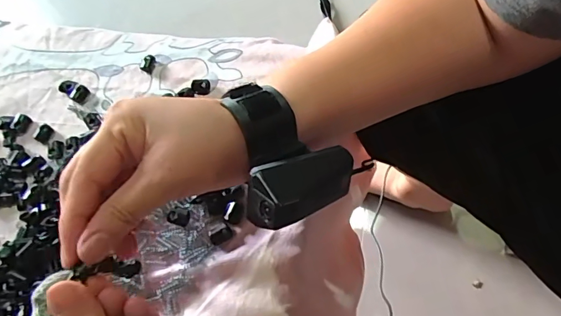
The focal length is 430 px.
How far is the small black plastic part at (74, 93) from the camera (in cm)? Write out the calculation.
Edges: (60, 82), (86, 100)
Physical size ≈ 2.8 cm
Size in the image = √((86 - 60)² + (100 - 82)²) = 32 px
Depth = focal length × physical size / size in the image = 430 × 2.8 / 32 = 37.6 cm
